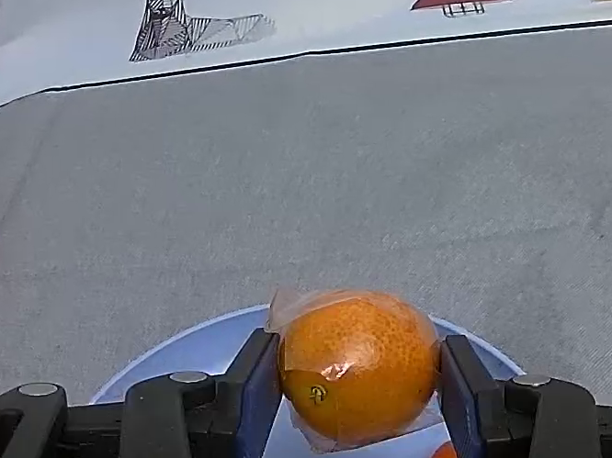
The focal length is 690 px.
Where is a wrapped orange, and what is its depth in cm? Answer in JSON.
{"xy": [360, 365], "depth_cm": 12.4}
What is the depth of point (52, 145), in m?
0.469
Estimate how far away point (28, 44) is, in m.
0.590
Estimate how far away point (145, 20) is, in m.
0.588
